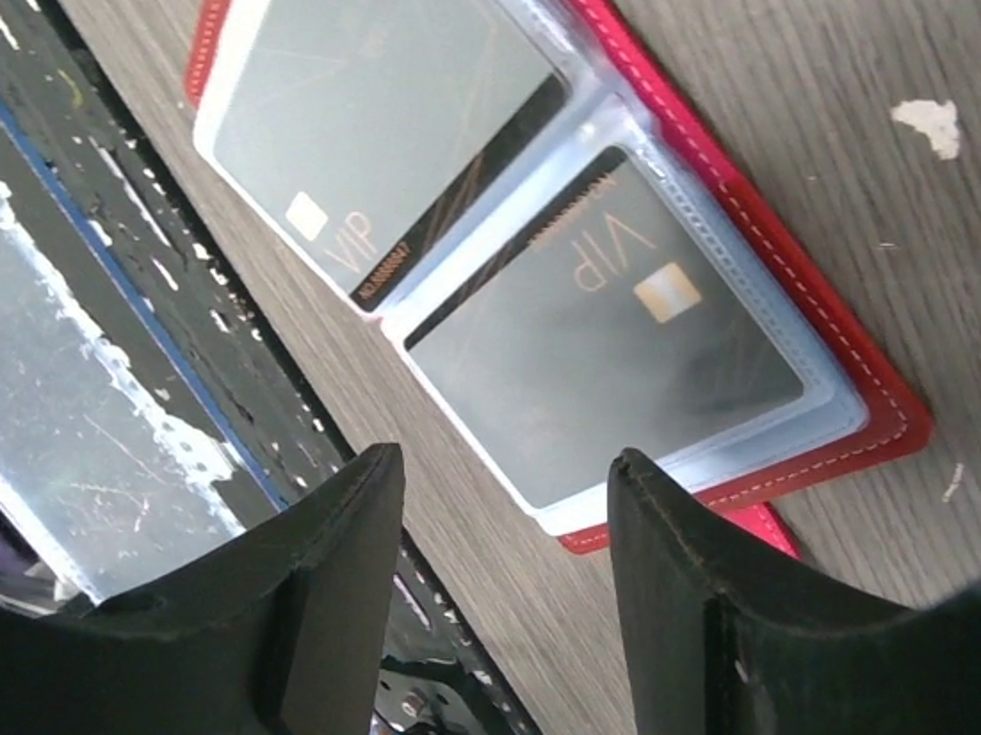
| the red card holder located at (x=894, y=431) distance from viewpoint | 0.133 meters |
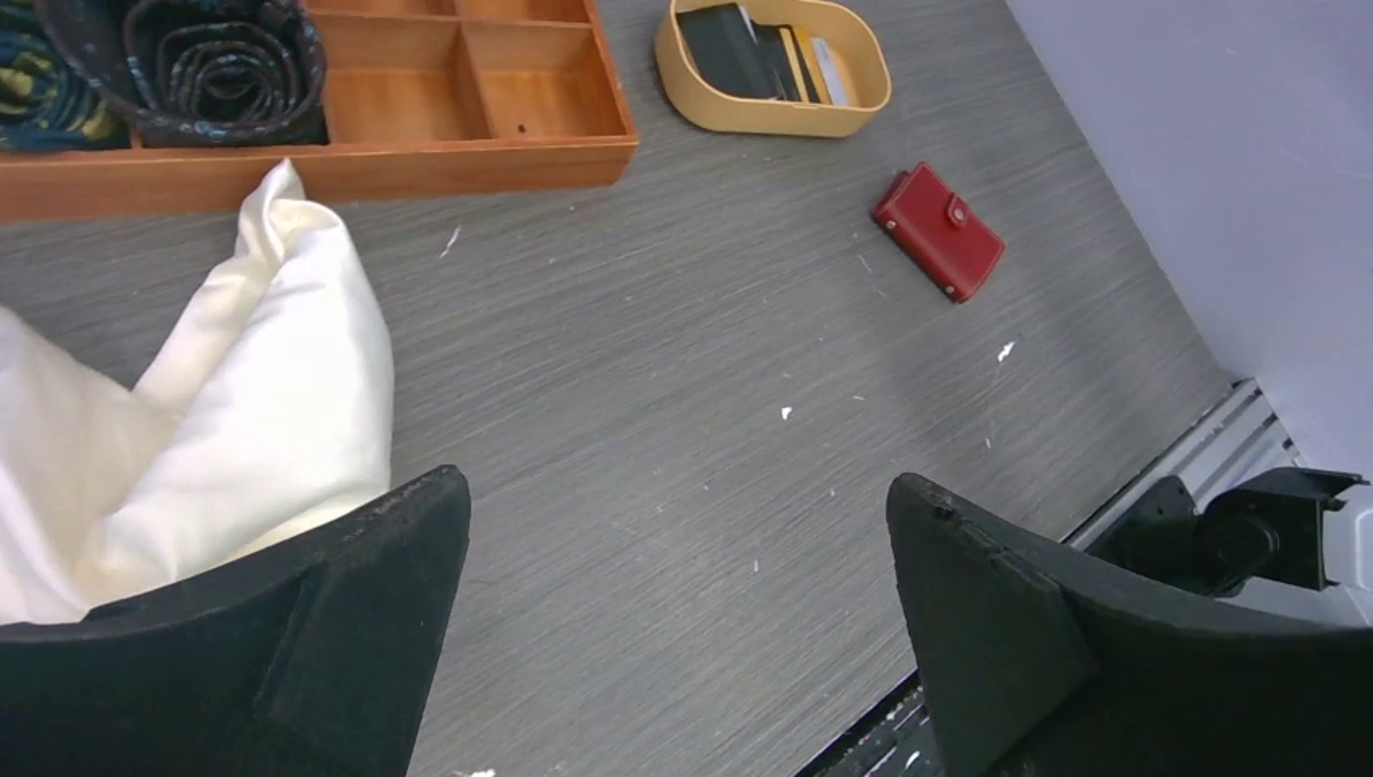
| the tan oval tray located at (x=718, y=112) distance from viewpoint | 0.497 meters |
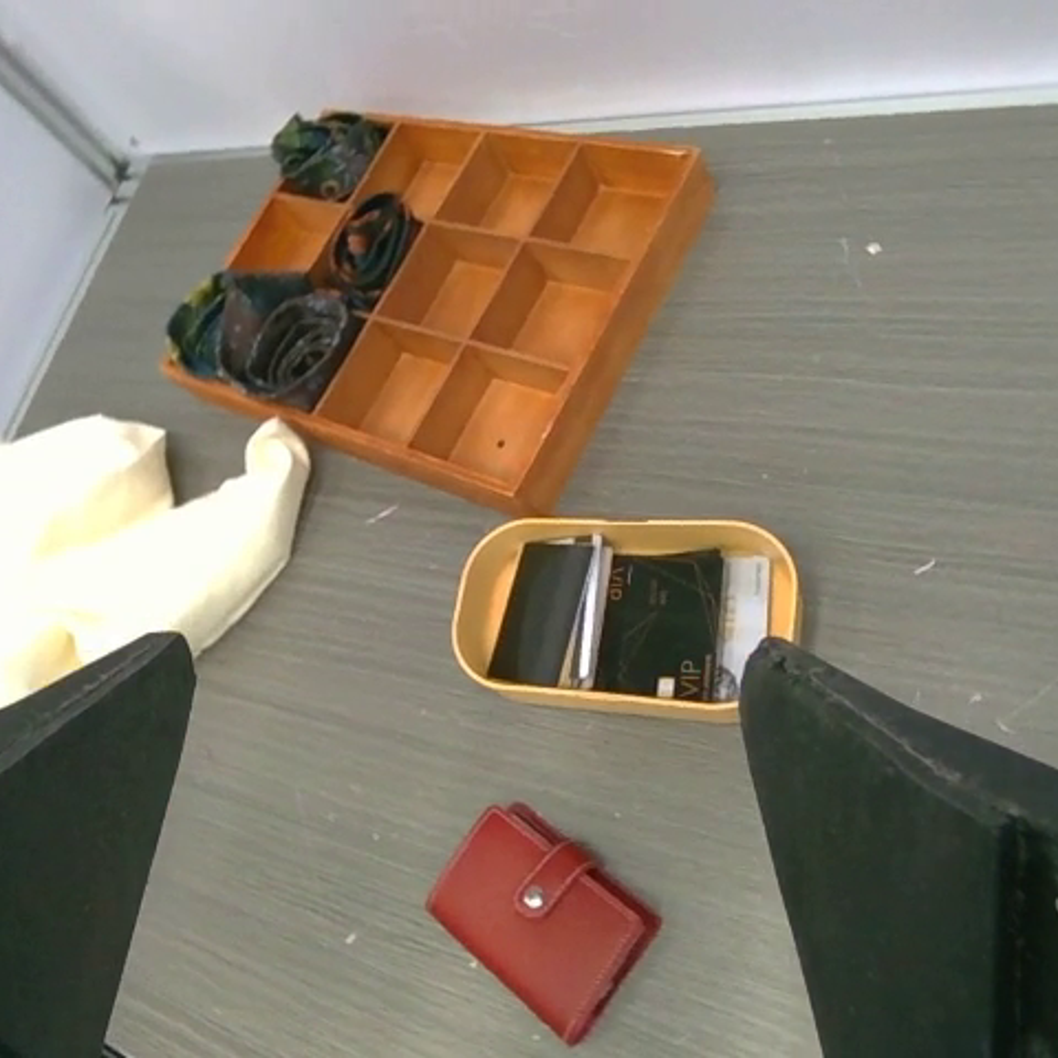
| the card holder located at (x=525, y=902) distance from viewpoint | 0.488 meters |
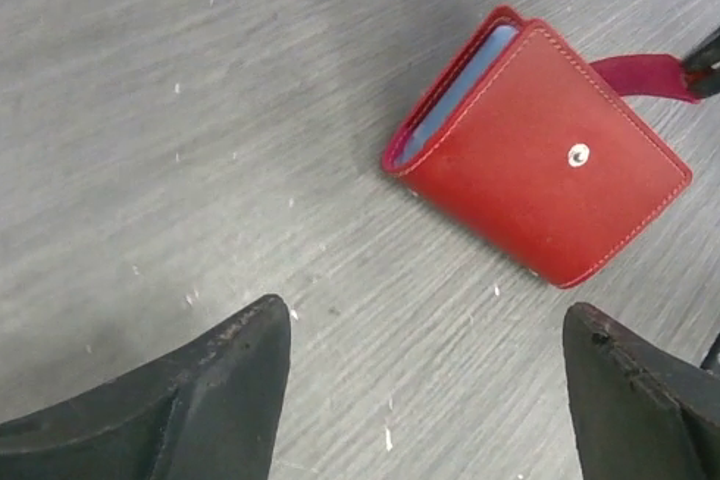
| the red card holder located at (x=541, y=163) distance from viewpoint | 0.233 meters |
